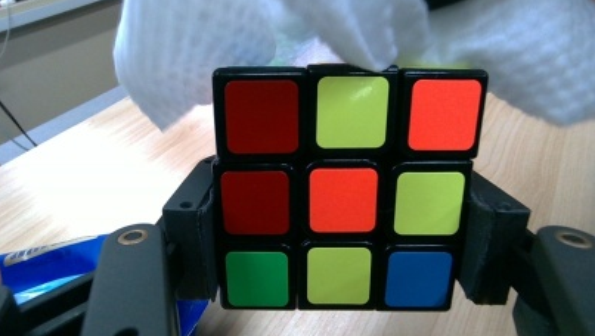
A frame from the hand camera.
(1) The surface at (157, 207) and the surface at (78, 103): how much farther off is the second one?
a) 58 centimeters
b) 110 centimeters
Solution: b
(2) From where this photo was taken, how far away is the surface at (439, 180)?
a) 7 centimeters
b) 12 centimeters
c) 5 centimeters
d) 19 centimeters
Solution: a
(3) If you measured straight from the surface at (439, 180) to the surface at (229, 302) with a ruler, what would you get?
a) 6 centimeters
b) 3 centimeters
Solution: a
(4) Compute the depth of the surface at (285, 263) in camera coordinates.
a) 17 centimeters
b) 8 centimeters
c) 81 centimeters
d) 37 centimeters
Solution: b
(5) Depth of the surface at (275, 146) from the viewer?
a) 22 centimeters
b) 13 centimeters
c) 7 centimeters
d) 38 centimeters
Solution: c
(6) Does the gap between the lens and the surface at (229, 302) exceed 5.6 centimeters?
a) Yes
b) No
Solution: a
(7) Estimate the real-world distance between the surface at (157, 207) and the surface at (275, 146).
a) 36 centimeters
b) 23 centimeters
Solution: b
